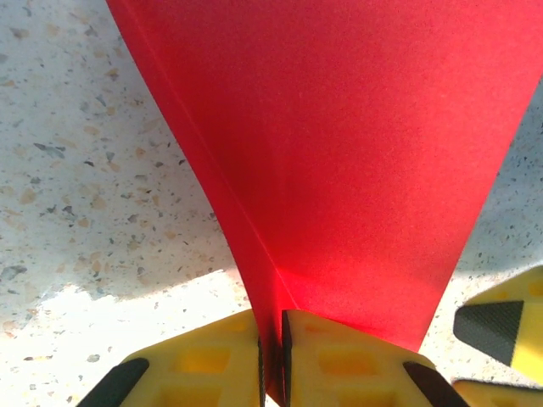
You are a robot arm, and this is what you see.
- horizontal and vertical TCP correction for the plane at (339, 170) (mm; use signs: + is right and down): (17, -39)
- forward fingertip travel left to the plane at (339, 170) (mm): 19
